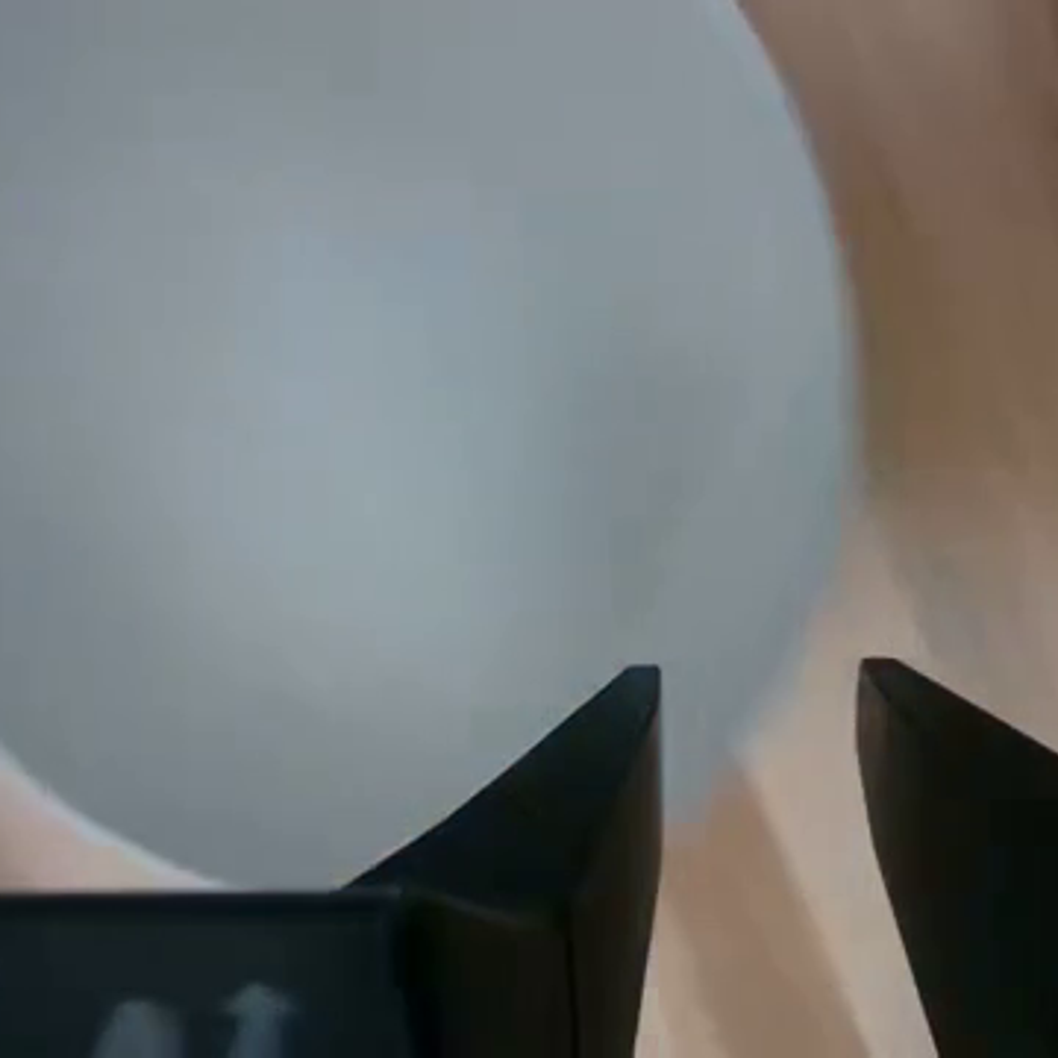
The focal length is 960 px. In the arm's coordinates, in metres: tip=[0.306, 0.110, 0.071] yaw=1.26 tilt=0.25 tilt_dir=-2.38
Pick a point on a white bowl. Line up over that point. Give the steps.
White bowl: pixel (295, 371)
Where the gripper would land: (812, 547)
Error right in the image: about -0.106 m
Error up in the image: about 0.033 m
Image right, in the arm's axes = (cos(yaw), sin(yaw)) = (cos(1.26), sin(1.26)) = (0.306, 0.952)
Image up, in the arm's axes = (-sin(yaw), cos(yaw)) = (-0.952, 0.306)
Move = error right * image right + error up * image up = -0.106 * (0.306, 0.952) + 0.033 * (-0.952, 0.306) = (-0.064, -0.091) m
Target = tip + move = (0.306, 0.110) + (-0.064, -0.091) = (0.242, 0.019) m
Length of the move = sqrt((-0.064)^2 + (-0.091)^2) = 0.111 m
Lined up already (within 0.02 m)? 0.111 >= 0.02, so no
